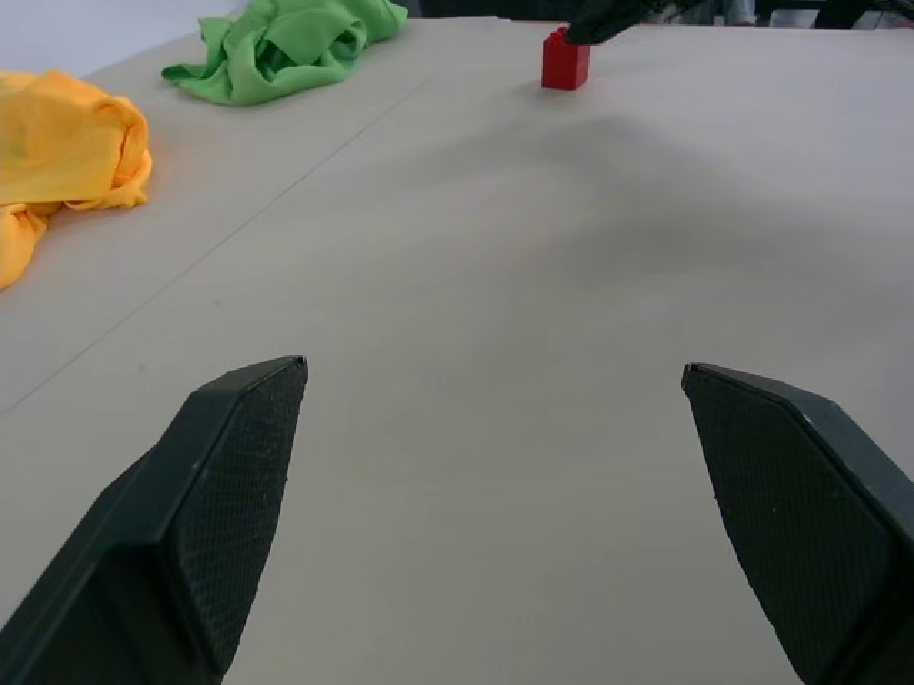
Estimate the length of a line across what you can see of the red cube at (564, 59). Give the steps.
Actual span ≈ 3.9 cm
Edges: (541, 57), (588, 61)
Apparent span = √((588 − 541)² + (61 − 57)²) = 47 px
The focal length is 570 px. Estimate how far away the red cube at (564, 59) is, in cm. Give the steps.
Depth = focal length × actual span / apparent span = 570 × 3.9 / 47 = 47.3 cm
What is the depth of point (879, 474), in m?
0.063
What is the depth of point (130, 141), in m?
0.400
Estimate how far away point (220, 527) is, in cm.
6.6
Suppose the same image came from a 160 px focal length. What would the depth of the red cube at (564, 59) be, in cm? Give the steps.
Depth = focal length × actual span / apparent span = 160 × 3.9 / 47 = 13.3 cm
